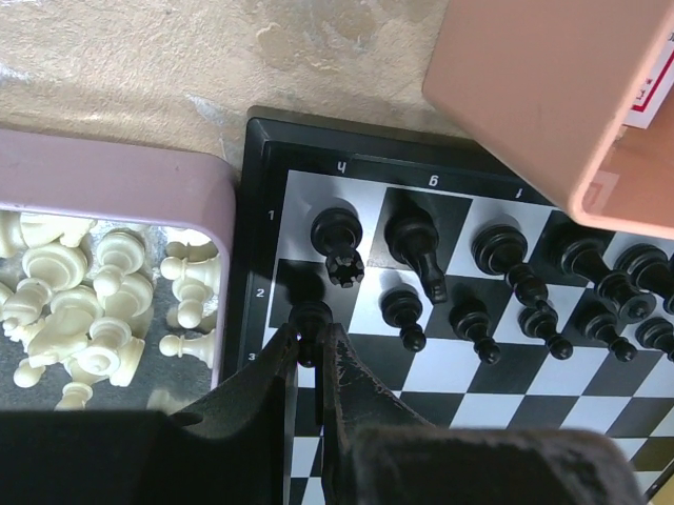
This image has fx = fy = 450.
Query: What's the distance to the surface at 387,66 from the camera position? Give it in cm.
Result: Around 14.5 cm.
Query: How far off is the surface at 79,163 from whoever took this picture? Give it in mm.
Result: Around 123 mm.
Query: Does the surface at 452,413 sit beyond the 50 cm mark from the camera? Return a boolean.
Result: False
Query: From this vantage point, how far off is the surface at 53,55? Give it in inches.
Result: Around 5.2 in.
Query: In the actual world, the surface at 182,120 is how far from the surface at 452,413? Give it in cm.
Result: Around 17.3 cm.
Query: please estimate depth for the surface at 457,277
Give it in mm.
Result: Around 173 mm.
